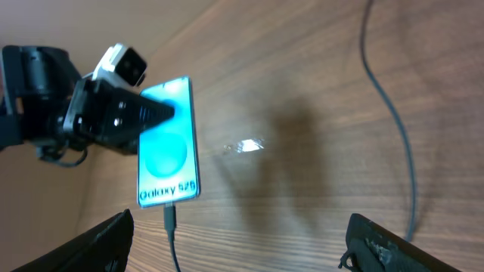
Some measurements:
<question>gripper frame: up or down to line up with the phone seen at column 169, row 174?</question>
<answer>down</answer>
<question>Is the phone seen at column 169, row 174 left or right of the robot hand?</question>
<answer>left</answer>
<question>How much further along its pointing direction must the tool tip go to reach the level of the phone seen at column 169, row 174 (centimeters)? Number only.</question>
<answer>13.9</answer>
